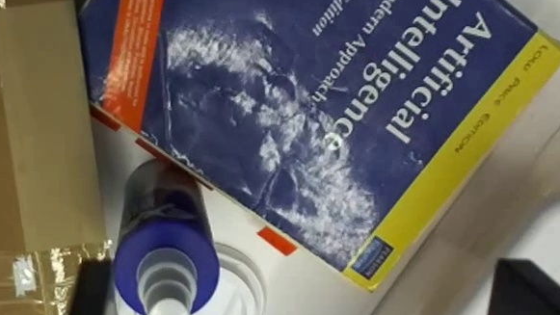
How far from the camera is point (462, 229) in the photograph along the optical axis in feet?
1.609

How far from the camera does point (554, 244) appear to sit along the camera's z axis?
14.91 inches

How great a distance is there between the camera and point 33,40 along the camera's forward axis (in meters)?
0.370

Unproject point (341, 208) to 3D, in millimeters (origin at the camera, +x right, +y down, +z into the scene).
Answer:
(36, 31, 438)

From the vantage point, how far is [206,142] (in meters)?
0.413

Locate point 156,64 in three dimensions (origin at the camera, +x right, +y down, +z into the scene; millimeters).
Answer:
(-70, -53, 397)

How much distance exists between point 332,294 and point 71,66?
23.4cm

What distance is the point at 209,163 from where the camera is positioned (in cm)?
41.6

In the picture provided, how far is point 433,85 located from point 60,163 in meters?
0.220

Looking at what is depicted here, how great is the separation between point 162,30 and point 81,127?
71mm

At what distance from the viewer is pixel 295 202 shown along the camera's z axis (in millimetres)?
432

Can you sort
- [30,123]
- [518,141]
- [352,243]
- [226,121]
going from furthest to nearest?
[518,141] → [352,243] → [226,121] → [30,123]

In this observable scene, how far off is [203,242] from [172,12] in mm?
141

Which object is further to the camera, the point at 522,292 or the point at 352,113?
the point at 352,113

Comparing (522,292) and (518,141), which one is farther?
(518,141)

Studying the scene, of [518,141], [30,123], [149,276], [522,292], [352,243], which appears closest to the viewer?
[522,292]

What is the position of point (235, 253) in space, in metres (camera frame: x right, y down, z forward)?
(-0.030, 0.064, 0.469)

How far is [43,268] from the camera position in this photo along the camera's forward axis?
39.4cm

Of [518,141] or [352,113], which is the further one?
[518,141]

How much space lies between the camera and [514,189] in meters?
0.491

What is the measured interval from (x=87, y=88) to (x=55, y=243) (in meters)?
0.091

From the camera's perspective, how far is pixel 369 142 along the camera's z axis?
433 millimetres

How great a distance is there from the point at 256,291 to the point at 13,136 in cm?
19.4
